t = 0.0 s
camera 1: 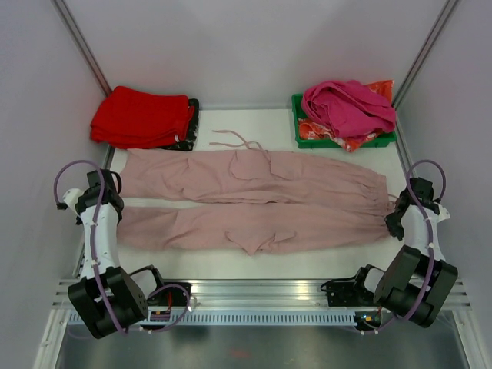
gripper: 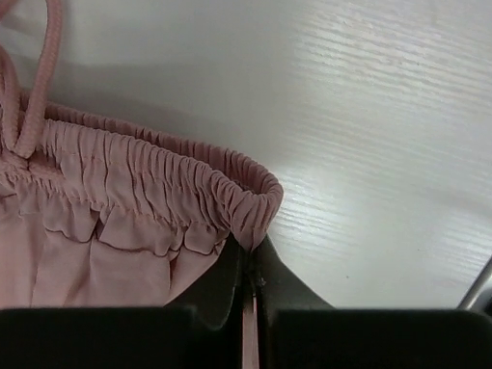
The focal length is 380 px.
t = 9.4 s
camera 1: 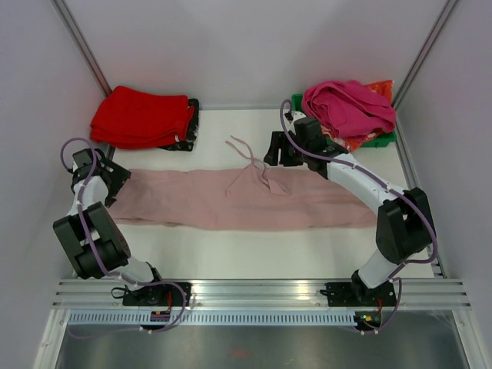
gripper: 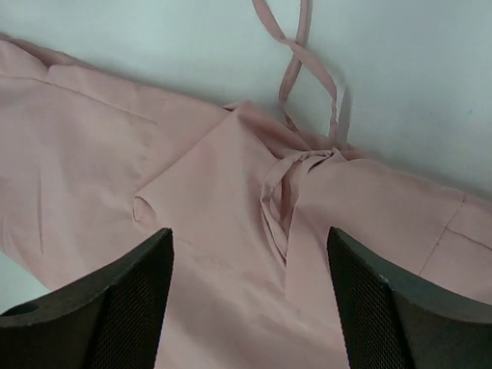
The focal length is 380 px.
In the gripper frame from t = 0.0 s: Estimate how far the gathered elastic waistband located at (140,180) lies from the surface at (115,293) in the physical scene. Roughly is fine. ~0.05 meters.
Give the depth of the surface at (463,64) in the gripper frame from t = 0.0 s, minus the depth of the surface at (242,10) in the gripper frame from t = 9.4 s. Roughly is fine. -0.16 meters.
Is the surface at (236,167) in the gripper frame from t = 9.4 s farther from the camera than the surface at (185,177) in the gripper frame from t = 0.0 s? Yes.
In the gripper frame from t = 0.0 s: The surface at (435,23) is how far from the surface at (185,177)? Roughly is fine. ~0.12 meters.
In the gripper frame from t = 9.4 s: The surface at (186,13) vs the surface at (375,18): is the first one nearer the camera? No.
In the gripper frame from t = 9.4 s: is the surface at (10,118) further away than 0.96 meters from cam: No.
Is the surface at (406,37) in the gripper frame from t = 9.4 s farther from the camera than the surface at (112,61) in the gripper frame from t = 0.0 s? Yes.
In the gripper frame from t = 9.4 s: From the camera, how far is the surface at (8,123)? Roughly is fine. ~0.40 meters.
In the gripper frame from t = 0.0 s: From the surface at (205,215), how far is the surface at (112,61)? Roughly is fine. ~0.08 meters.
